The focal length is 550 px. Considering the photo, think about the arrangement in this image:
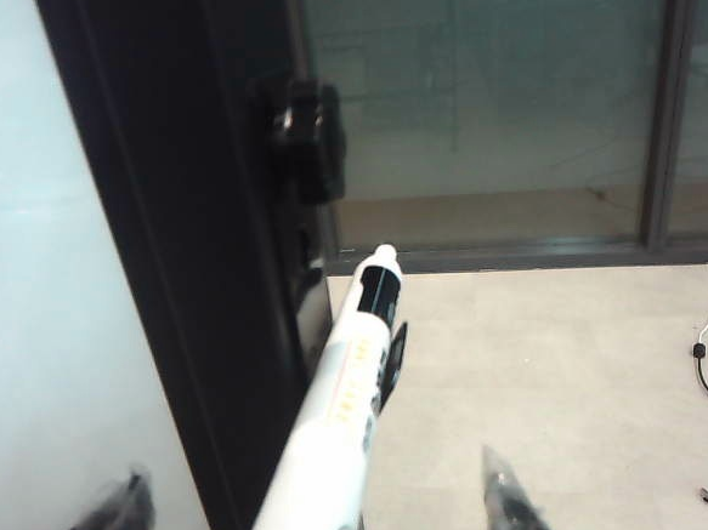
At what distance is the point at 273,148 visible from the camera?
0.093m

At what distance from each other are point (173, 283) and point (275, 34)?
4.8 centimetres

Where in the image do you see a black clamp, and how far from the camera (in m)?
[302, 131], 0.093 m

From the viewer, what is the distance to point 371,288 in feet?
0.469

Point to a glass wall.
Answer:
[496, 102]

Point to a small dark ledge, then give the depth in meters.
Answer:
[395,360], 0.123 meters

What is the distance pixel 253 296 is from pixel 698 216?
1885 millimetres

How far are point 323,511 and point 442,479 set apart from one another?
3.622ft

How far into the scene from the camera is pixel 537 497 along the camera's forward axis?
3.398 ft

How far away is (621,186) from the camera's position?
5.426ft

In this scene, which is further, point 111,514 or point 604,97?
point 604,97

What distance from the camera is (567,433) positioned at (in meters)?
1.166

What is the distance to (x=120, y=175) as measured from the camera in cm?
9.6

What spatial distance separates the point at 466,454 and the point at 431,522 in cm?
18.1

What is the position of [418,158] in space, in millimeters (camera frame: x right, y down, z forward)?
(200, -332, 1712)

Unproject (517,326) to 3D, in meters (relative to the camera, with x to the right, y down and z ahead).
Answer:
(0.458, 0.173, 1.532)

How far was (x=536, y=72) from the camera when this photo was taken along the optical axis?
1547 mm

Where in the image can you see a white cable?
(706,328)

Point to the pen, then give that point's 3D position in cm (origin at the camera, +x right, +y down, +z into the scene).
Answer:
(344, 431), at (-0.2, 2.9, 9.6)

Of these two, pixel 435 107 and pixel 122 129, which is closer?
pixel 122 129

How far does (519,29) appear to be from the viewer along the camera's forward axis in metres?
1.503
